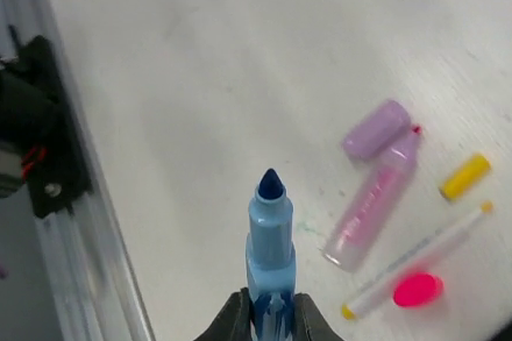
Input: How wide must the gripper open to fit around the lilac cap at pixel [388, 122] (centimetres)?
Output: 2.3
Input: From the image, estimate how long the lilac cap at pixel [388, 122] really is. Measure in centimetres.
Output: 4.5
